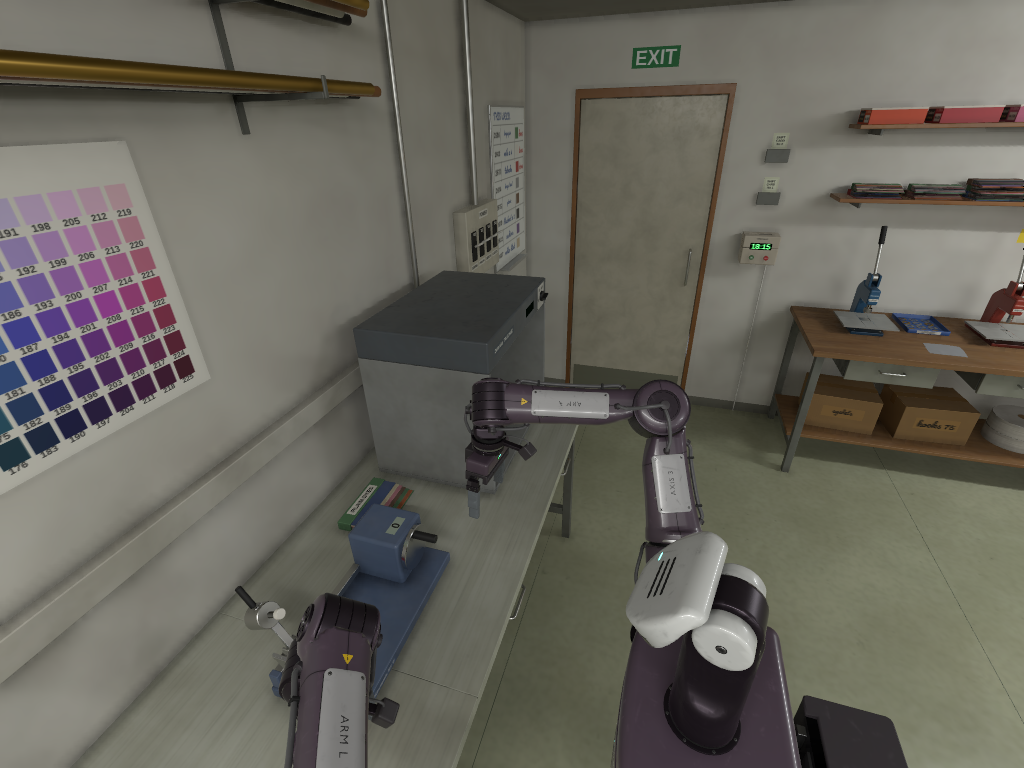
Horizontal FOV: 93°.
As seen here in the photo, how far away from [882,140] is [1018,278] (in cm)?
98.8

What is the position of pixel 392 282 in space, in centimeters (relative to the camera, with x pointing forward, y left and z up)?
(185.9, 45.5, 38.6)

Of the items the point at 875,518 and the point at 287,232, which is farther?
the point at 875,518

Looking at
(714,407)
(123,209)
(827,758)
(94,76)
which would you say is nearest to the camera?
(827,758)

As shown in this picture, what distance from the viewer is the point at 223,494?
3.895 ft

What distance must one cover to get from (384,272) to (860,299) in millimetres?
2654

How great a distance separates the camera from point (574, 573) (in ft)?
7.669

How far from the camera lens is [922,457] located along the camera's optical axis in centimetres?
305.3

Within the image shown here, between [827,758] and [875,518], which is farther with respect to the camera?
[875,518]

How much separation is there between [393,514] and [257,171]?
934 millimetres

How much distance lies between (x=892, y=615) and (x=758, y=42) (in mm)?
2873

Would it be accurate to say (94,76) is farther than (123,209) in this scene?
No

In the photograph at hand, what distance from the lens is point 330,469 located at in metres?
1.639

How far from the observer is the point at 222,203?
1.122 m

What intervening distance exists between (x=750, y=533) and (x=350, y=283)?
2.283 meters

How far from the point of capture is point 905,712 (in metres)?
1.770

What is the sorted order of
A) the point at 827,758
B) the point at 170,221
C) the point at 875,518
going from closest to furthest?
the point at 827,758 → the point at 170,221 → the point at 875,518

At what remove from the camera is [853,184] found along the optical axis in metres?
2.690

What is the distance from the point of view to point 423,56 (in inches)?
73.32

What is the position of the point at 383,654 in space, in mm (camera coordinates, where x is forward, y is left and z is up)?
(1119, 294, -619)

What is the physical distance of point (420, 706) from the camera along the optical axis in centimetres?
104.6

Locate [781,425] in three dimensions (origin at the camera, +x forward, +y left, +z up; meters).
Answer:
(3.114, -1.718, -0.265)

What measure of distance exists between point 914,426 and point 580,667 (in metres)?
2.398
